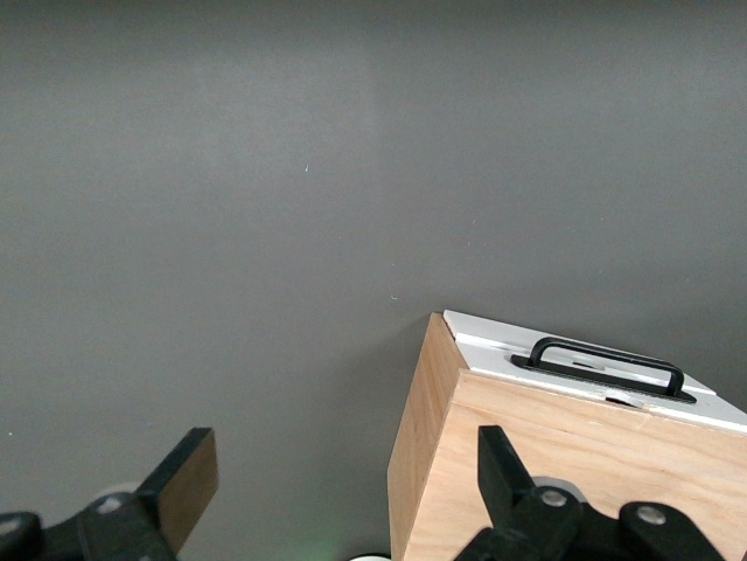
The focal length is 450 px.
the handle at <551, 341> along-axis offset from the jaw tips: 31 cm
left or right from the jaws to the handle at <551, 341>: Right
